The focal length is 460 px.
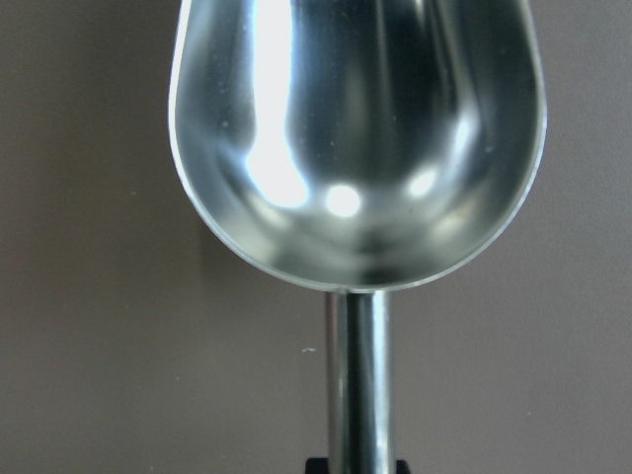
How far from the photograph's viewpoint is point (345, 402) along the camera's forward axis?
102 millimetres

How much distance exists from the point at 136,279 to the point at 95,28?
0.102 m

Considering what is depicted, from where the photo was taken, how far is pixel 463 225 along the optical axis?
121 millimetres

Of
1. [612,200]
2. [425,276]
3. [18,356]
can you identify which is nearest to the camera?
[425,276]

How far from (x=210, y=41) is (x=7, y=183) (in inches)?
5.12

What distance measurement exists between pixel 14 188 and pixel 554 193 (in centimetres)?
22.0

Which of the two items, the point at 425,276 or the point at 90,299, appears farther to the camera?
the point at 90,299

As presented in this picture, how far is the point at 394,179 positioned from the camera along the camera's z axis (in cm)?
12.5

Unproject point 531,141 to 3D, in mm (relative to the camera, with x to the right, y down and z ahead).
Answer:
(57, -25, 122)

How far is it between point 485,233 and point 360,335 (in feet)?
0.144

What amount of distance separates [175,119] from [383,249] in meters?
0.062

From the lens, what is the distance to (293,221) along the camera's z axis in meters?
0.122

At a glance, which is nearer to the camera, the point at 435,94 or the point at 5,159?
the point at 435,94

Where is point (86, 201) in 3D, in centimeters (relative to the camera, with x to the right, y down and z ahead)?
(-9.6, -1.4, 19.0)

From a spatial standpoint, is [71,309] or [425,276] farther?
[71,309]

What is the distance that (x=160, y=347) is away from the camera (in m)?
0.197

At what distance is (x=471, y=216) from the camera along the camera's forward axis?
4.76 inches

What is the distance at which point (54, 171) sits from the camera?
0.618ft

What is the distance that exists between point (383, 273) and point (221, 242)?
0.095 metres

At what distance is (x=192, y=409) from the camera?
0.201m

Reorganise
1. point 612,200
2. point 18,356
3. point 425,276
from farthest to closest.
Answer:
point 18,356, point 612,200, point 425,276

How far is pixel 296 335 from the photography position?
19.4cm

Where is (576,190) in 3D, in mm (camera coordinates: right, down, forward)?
(102, -18, 180)
